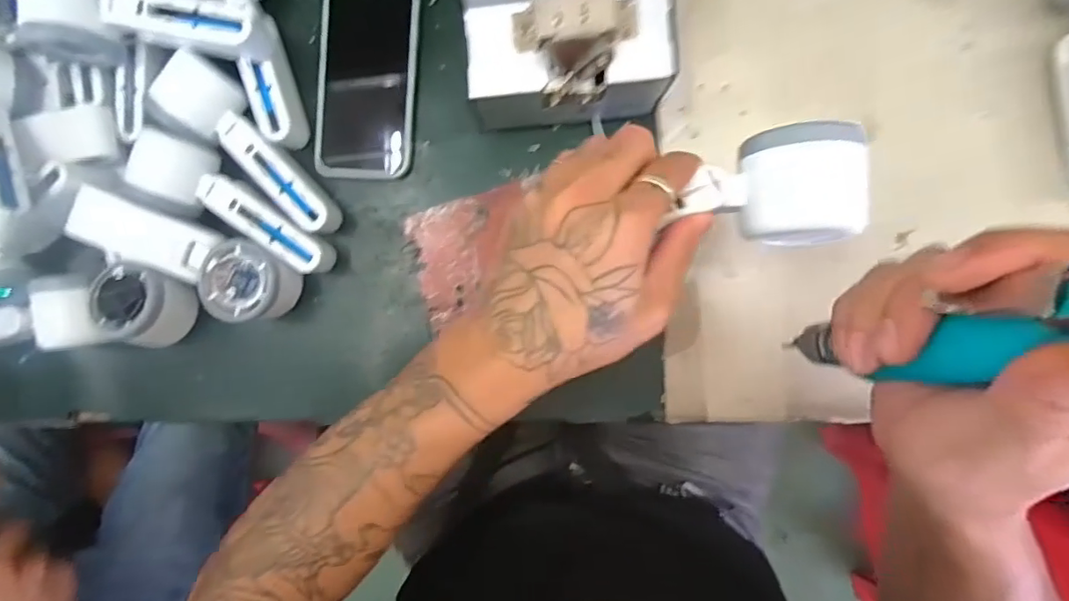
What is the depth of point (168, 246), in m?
0.39
